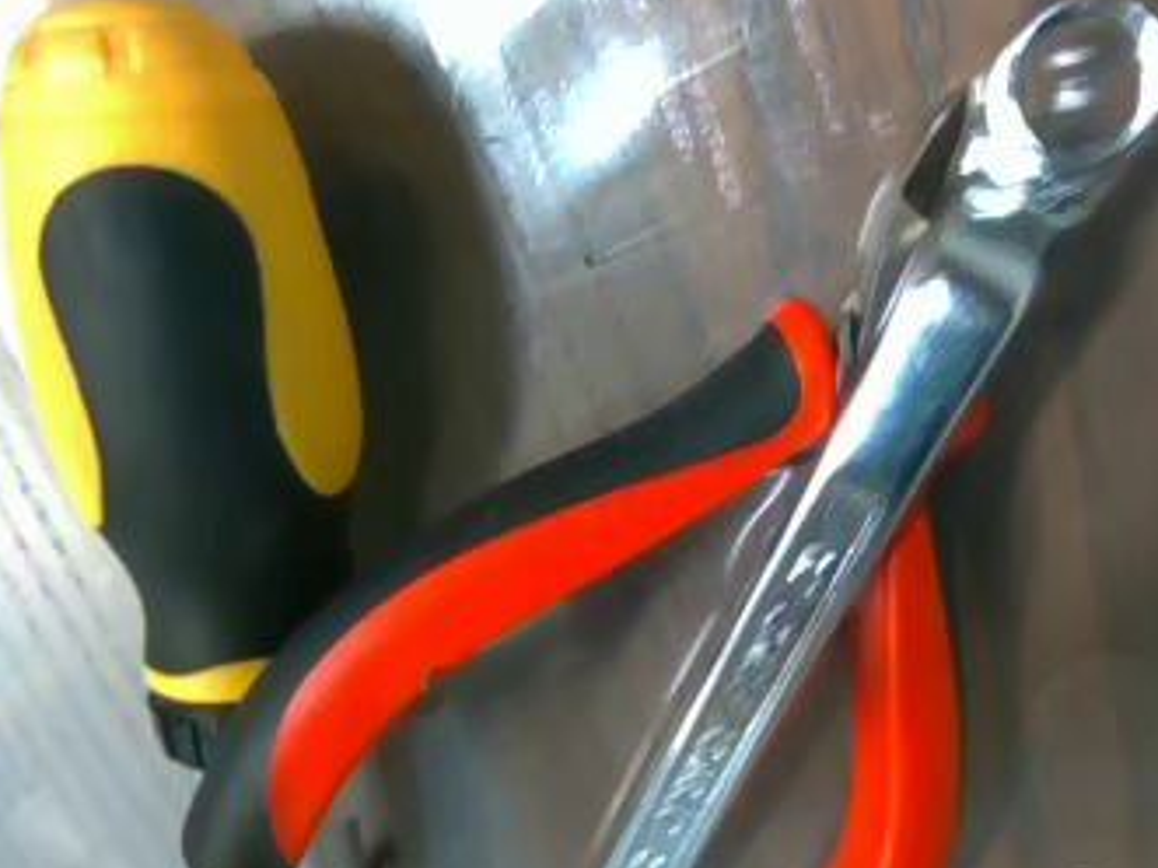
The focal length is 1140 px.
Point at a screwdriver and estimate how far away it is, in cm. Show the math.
Position in the image: (183, 330)
Edge pixels: (40, 410), (346, 324)
Apparent size = √((346 - 40)² + (410 - 324)²) = 318 px
Actual size ≈ 3.0 cm
Distance from the camera = focal length × actual size / apparent size = 1140 × 3.0 / 318 = 10.8 cm
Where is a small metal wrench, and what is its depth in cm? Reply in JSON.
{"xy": [1047, 127], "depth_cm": 10.7}
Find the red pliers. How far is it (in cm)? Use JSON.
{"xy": [620, 495], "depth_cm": 10.7}
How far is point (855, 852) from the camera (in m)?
0.14
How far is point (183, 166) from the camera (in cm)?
9.9
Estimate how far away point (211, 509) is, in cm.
11.1
